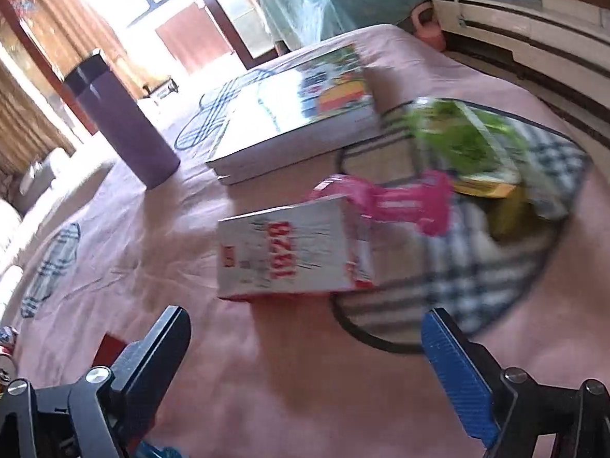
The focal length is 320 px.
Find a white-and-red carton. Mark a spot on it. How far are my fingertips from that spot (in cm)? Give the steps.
Where the fingertips would meet: pixel (305, 309), depth ≈ 12.9 cm
White-and-red carton: pixel (292, 250), depth ≈ 16.6 cm
Forward = object depth - fingertip depth = 16.6 - 12.9 = 3.7 cm
Right of the fingertips ≈ -0.7 cm
Down from the fingertips ≈ -2.2 cm
Total distance = √(forward² + right² + down²) = √(3.7² + (-0.7)² + (-2.2)²) = 4.4 cm
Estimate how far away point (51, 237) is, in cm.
49.8
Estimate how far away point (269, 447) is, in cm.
13.1
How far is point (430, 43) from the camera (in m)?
1.264
